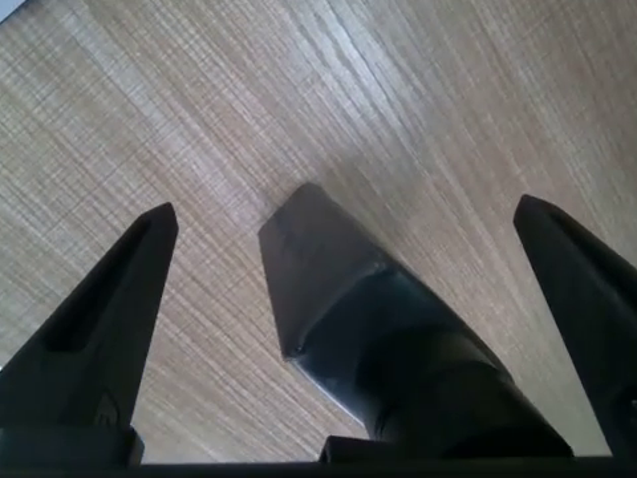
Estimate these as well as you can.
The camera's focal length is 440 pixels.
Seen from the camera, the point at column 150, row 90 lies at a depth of 15.3 cm.
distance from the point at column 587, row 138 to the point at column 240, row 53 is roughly 15.4 cm
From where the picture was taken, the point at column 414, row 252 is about 19.2 cm away.
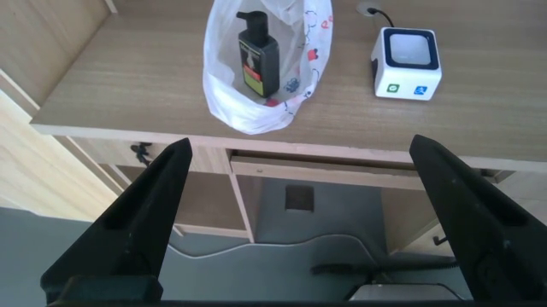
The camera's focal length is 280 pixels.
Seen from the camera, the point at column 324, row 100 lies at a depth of 47.6 cm.
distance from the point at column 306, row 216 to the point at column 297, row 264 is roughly 18.2 cm
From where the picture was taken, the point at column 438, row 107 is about 46.4 cm away.
